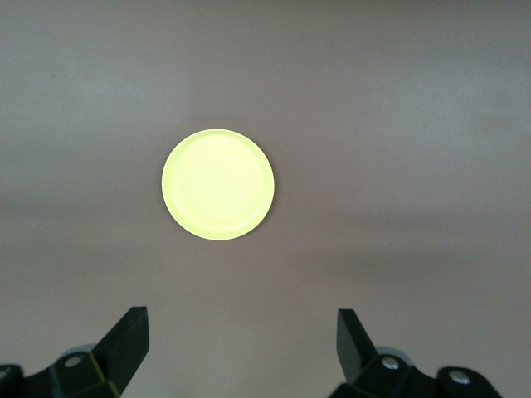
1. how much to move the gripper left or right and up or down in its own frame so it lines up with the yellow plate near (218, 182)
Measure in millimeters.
Move the gripper 68 mm left and 46 mm up.
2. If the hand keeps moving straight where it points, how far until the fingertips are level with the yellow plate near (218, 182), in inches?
15.2 in in the pointing direction.
